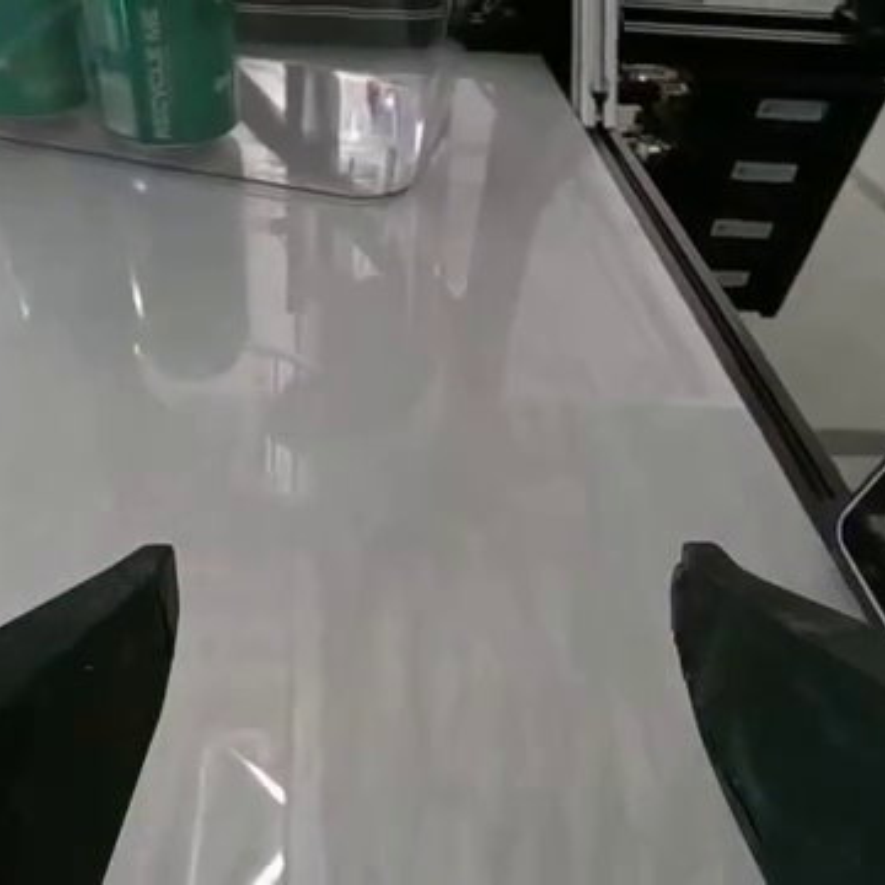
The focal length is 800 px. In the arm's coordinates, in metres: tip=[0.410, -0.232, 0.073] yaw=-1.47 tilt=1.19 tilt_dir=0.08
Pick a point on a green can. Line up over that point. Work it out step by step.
Green can: at (161, 40)
Going straight down, the gripper lands at: (381, 835)
Gap right in the image ≈ -0.095 m
Gap up in the image ≈ 0.305 m
Image right, in the arm's axes = (cos(yaw), sin(yaw)) = (cos(-1.47), sin(-1.47)) = (0.101, -0.995)
Image up, in the arm's axes = (-sin(yaw), cos(yaw)) = (0.995, 0.101)
Move = gap right · image right + gap up · image up = -0.095 · (0.101, -0.995) + 0.305 · (0.995, 0.101) = (0.294, 0.125) m
New position = tip + move = (0.410, -0.232) + (0.294, 0.125) = (0.704, -0.107) m
Distance to move = √(0.294² + 0.125²) = 0.319 m
Lined up before moving (within 0.02 m)? 0.319 ≥ 0.02, so no
